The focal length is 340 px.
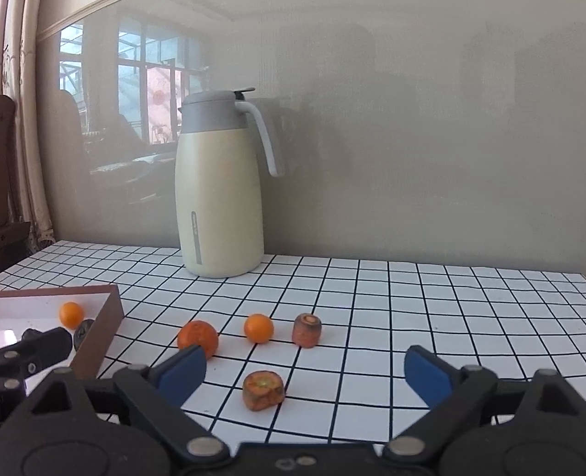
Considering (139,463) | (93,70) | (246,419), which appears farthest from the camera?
(93,70)

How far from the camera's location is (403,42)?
1.513ft

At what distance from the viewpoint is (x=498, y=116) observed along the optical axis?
45.6 centimetres

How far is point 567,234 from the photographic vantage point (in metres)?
0.473

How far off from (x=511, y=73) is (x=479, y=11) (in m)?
0.117

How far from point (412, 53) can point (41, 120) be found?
0.857 metres

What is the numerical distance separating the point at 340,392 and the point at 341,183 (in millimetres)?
358

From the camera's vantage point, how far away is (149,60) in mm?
568

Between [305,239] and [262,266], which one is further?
[305,239]

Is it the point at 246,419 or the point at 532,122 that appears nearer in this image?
the point at 246,419

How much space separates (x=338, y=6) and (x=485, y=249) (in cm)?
47.6

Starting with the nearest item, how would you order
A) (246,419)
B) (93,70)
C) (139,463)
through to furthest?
(139,463) → (246,419) → (93,70)

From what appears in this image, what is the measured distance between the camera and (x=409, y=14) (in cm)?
44.3

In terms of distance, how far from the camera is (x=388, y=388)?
278 millimetres

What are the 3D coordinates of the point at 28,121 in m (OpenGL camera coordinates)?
(-0.659, 0.308, -0.630)

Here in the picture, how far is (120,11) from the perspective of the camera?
21.47 inches

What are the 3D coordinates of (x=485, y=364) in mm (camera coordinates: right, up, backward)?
(195, -125, -292)

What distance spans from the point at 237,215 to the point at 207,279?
0.357 ft

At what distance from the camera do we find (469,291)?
43.8 cm

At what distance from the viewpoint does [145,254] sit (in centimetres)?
61.0

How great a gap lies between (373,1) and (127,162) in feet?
1.817

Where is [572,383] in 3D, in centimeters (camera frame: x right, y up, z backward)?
(28.4, -14.0, -23.7)
